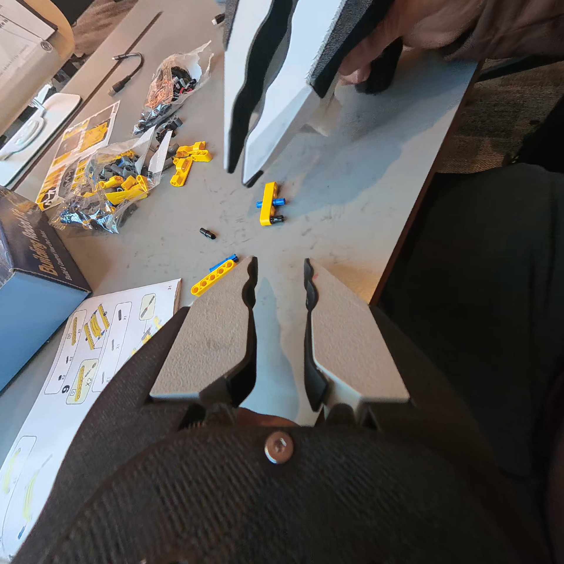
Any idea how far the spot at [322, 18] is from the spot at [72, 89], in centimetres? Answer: That's roughly 65.4 centimetres.
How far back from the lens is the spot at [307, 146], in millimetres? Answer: Somewhere near 203 millimetres.
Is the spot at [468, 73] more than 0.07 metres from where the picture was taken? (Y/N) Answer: Y
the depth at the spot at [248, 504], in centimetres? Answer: The spot at [248, 504] sits about 4.2 centimetres away.
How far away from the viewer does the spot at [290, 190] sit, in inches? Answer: That's 7.6 inches.
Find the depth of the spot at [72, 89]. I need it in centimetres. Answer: About 48.9 centimetres.
